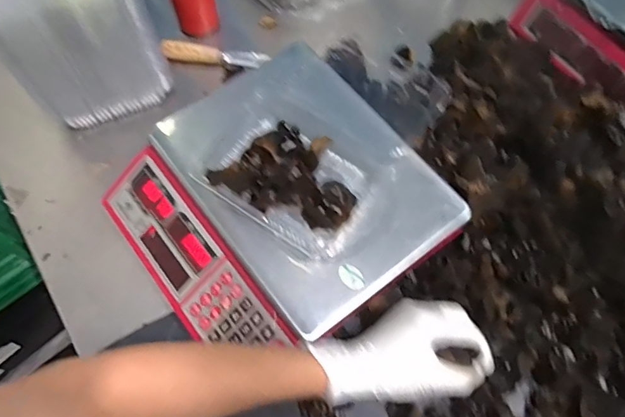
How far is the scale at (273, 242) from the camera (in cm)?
53.8
